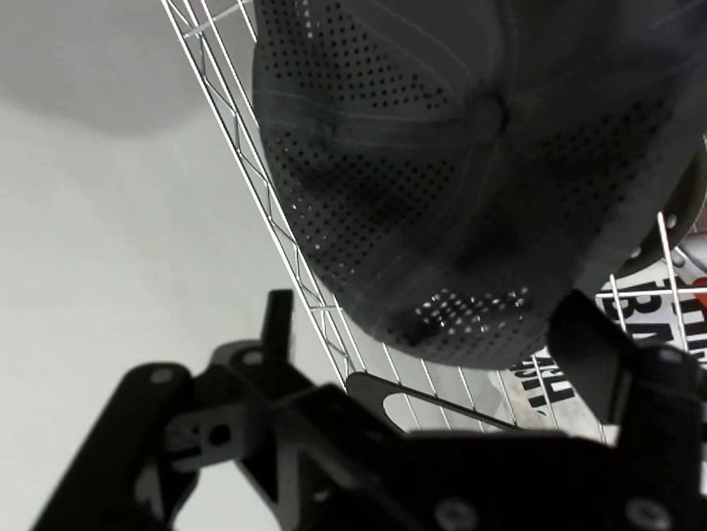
(1) Out of the surface at column 17, row 234 and the surface at column 685, row 470, which is closer in? Format: JSON
Solution: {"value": "surface at column 685, row 470"}
(2) How far back from the lens is the surface at column 48, row 109 in meters? A rough figure will do. Format: JSON
Solution: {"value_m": 0.61}
(3) How far does the camera sit from the surface at column 163, row 357 in meters? A rough figure will do. Format: JSON
Solution: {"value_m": 0.64}
(4) Who's closer to the camera, the surface at column 496, row 434 or the surface at column 252, row 257? Format: JSON
Solution: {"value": "surface at column 496, row 434"}
